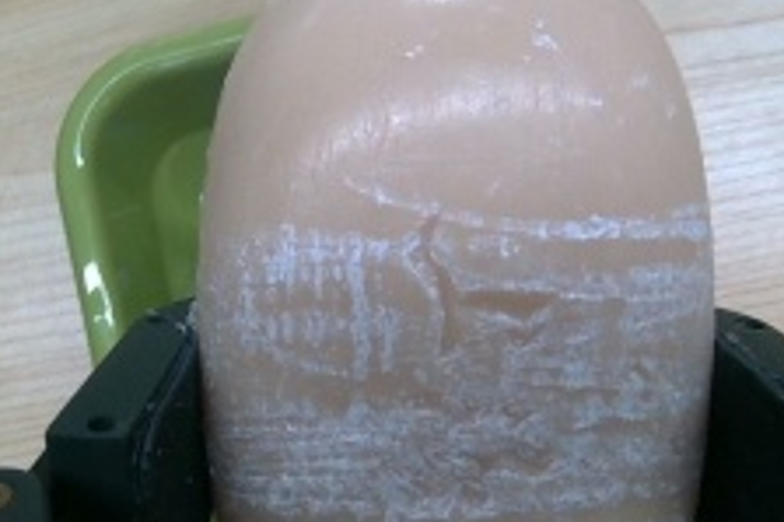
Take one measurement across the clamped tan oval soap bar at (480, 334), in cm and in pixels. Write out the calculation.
True size ≈ 5.3 cm
Endpoints: (201, 334), (708, 334)
Size in the image = 708 − 201 = 507 px
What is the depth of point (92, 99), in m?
0.126
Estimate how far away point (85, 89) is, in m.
0.127
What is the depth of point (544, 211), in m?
0.071
